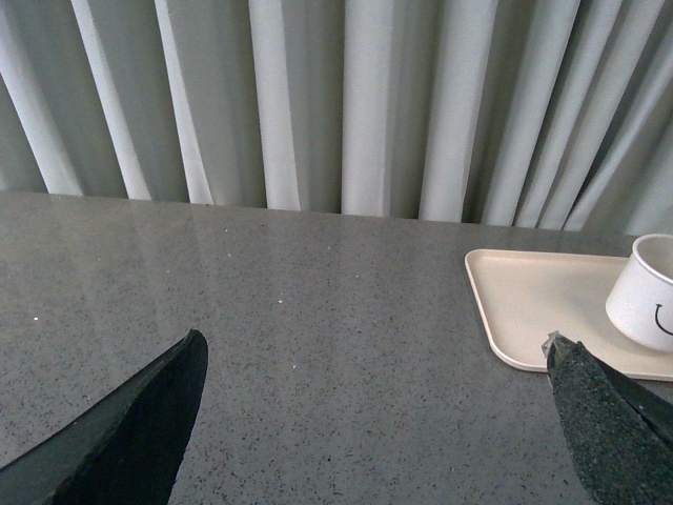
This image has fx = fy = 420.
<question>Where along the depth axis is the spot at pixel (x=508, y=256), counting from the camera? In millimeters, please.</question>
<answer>592 mm</answer>
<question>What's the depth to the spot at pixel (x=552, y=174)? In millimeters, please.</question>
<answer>627 mm</answer>
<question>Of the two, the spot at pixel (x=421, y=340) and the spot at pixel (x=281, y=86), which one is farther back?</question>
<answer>the spot at pixel (x=281, y=86)</answer>
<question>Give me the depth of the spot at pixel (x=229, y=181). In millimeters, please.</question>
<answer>719 mm</answer>
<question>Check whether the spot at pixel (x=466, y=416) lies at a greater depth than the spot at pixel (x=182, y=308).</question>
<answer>no</answer>
